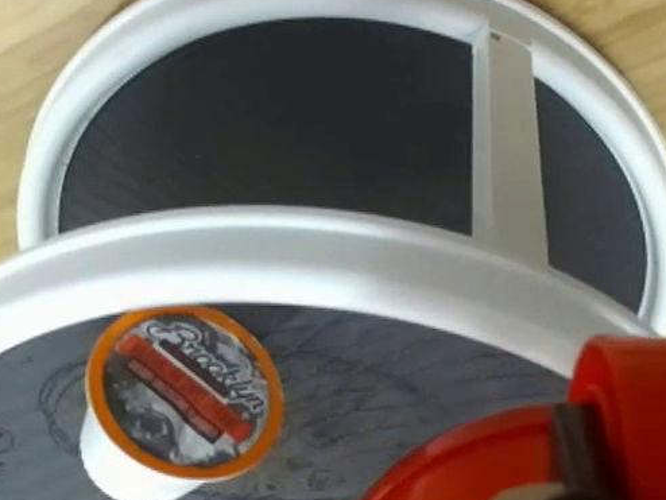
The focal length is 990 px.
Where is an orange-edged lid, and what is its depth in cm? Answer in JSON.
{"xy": [186, 396], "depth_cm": 24.7}
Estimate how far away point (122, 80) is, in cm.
37.8
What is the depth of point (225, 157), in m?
0.401
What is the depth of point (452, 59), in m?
0.366
